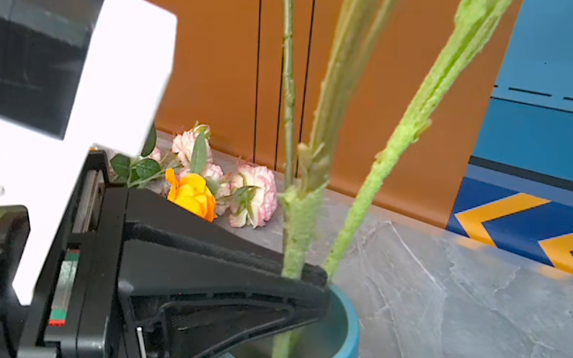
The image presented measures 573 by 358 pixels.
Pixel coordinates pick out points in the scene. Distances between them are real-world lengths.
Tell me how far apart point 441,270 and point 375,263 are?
6.5 centimetres

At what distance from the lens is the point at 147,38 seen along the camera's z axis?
11.9 centimetres

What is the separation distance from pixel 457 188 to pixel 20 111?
1.999 feet

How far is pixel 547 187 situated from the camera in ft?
2.042

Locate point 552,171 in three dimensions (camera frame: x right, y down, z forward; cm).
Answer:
(25.3, 0.0, 61.3)

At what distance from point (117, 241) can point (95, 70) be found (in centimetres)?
6.8

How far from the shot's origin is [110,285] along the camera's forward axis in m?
0.146

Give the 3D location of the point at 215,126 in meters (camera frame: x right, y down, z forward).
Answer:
(-0.118, -0.080, 0.808)

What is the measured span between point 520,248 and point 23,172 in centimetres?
63.1

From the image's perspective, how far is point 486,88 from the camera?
0.607 meters

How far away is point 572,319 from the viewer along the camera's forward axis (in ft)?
1.836

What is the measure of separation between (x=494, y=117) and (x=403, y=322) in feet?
0.747

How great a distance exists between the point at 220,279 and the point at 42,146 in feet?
0.247

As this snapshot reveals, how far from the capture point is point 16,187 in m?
0.131

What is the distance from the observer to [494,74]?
599mm

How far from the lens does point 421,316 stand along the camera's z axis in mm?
544

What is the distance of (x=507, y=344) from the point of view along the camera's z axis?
0.526 meters

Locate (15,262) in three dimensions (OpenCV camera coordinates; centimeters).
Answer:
(-9.8, 2.8, 15.8)
